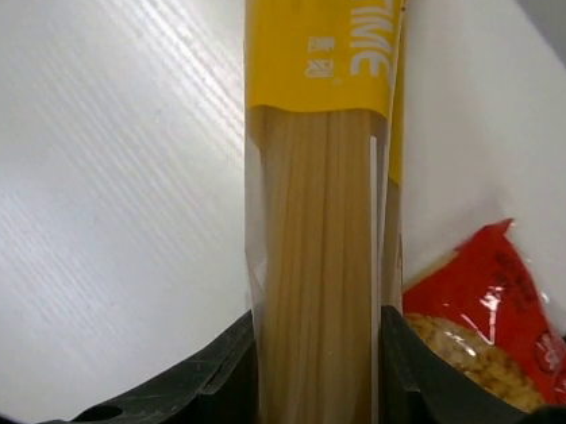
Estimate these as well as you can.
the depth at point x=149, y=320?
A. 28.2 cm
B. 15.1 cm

A

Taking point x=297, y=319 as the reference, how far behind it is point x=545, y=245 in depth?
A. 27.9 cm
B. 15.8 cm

B

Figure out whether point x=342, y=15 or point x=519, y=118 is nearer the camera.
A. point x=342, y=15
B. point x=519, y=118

A

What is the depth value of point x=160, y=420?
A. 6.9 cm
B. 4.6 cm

A

